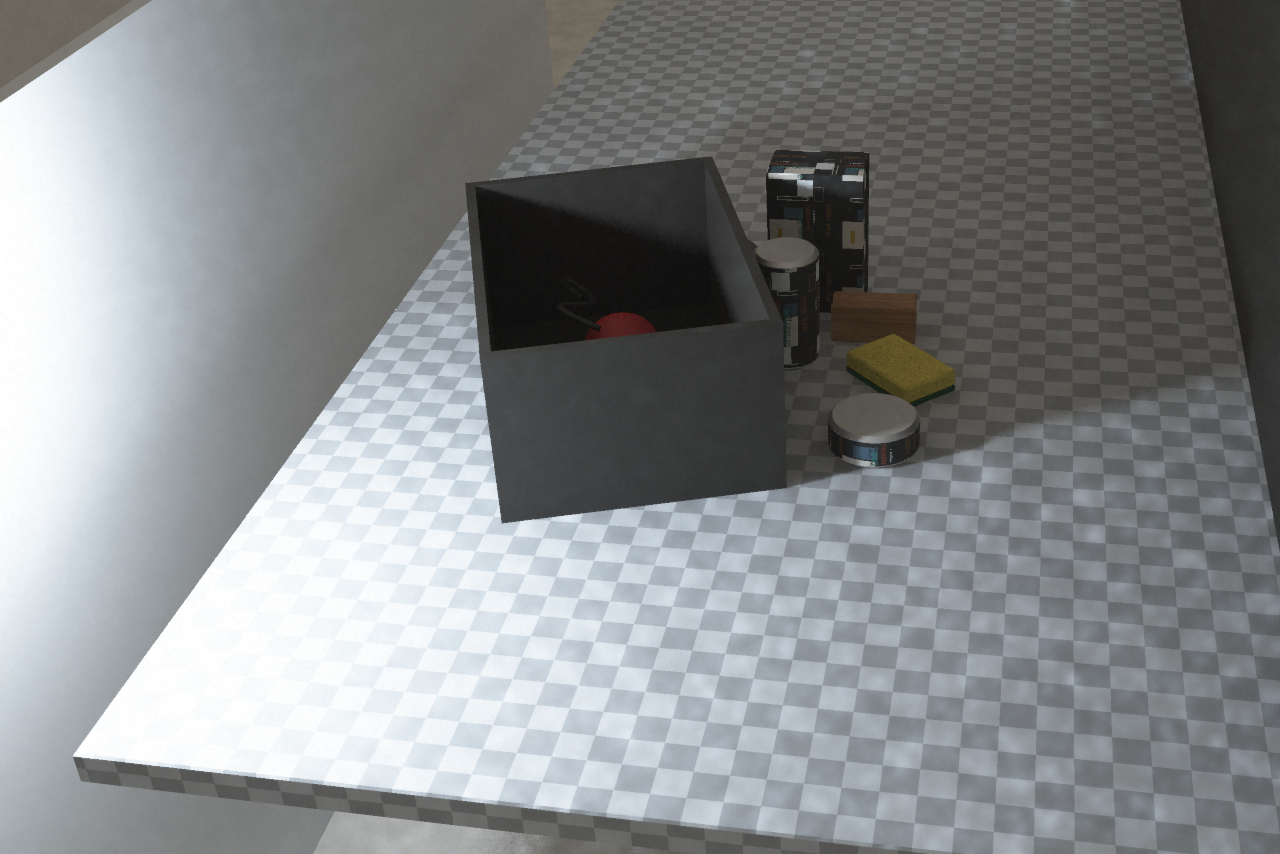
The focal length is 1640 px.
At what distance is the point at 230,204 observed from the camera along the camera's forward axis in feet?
5.733

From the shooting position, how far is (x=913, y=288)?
1805 mm

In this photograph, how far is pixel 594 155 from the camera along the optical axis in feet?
7.185

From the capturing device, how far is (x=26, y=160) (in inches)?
54.49

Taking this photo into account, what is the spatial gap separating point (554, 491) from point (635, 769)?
33.7cm

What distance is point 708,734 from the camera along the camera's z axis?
122.0cm

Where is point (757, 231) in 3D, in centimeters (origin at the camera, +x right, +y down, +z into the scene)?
(14.0, -23.3, 195.6)

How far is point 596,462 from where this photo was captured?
1.450 m

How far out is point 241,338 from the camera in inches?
70.51

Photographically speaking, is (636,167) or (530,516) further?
(636,167)

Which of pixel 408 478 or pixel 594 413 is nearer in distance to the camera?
pixel 594 413

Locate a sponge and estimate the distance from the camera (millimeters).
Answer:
(900,370), 1608 millimeters

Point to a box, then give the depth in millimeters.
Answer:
[823, 213], 1709 millimeters

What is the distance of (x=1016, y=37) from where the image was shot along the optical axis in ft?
8.127

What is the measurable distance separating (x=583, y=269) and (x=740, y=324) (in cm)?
39.5

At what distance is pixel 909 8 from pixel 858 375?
1.182m

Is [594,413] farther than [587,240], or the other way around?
[587,240]

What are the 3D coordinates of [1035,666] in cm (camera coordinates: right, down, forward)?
(30.4, 18.4, 126.1)

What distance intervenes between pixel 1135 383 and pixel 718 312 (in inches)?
17.04
